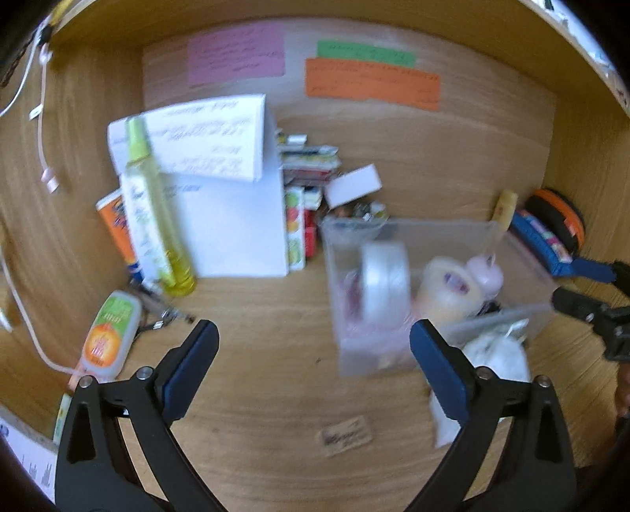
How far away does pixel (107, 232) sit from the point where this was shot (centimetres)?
Approximately 22.1 cm.
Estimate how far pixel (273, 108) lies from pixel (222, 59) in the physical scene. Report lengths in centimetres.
Estimated: 11.5 cm.
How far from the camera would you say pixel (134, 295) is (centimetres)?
24.8 cm, roughly.
